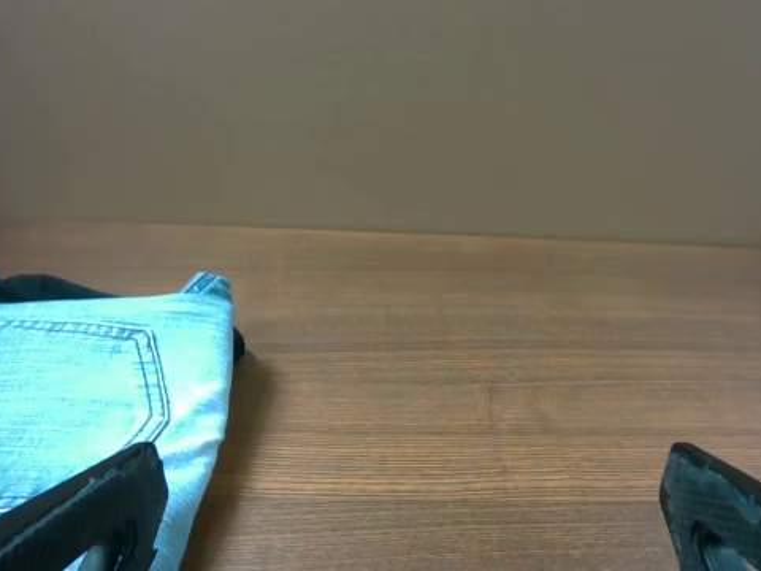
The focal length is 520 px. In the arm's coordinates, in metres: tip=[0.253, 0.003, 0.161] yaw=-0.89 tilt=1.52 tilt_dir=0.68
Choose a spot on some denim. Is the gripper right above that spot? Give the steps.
Denim: at (53, 381)
Where the gripper would land: below the image
Gap right in the image ≈ -0.189 m
Gap up in the image ≈ 0.150 m
Image right, in the arm's axes = (cos(yaw), sin(yaw)) = (cos(-0.89), sin(-0.89)) = (0.629, -0.777)
Image up, in the arm's axes = (-sin(yaw), cos(yaw)) = (0.777, 0.629)
Move = gap right · image right + gap up · image up = -0.189 · (0.629, -0.777) + 0.150 · (0.777, 0.629) = (-0.002, 0.241) m
New position = tip + move = (0.253, 0.003) + (-0.002, 0.241) = (0.251, 0.244) m
Length of the move = √((-0.002)² + 0.241²) = 0.241 m
Lined up (within 0.02 m)? 0.241 ≥ 0.02, so no
